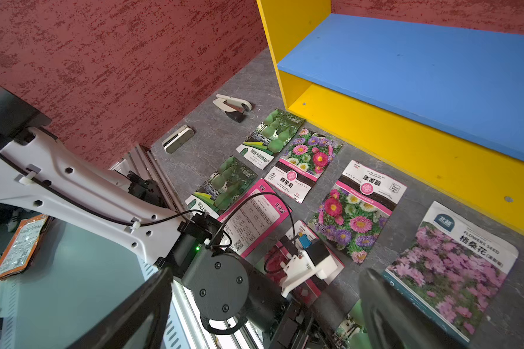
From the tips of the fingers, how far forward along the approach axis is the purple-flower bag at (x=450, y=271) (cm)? 14.2
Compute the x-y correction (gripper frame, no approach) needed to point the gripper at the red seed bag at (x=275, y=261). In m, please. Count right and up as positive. (+0.025, -0.236)
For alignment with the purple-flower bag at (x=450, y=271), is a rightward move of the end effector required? yes
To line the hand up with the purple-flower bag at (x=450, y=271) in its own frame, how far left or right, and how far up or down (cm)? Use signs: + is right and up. (+28.5, -17.5)
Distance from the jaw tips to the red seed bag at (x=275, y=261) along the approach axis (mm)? 208
